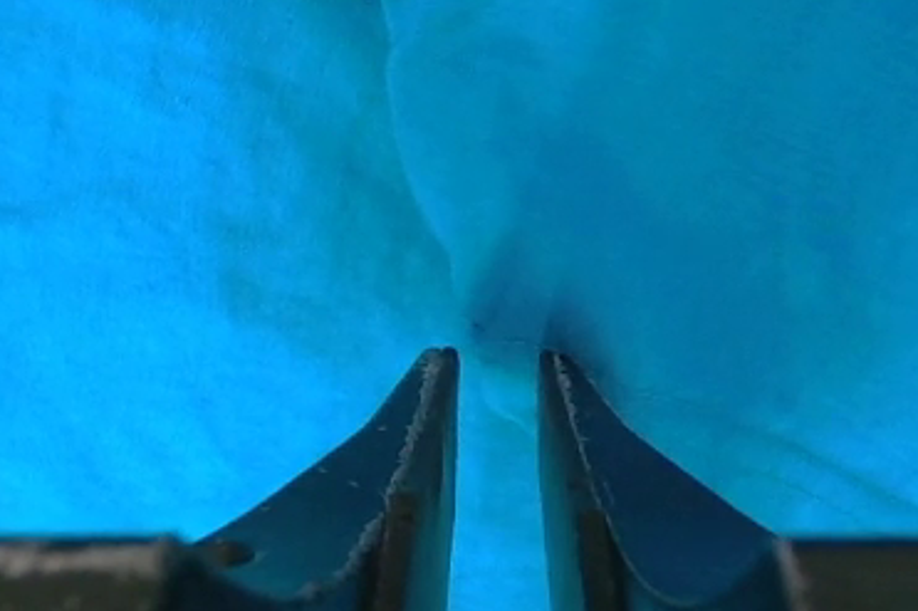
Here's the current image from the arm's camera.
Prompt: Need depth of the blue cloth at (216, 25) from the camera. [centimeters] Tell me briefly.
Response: Depth: 13.8 centimetres.

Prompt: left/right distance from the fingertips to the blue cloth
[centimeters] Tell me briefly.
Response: 3.9 centimetres left, approximately.

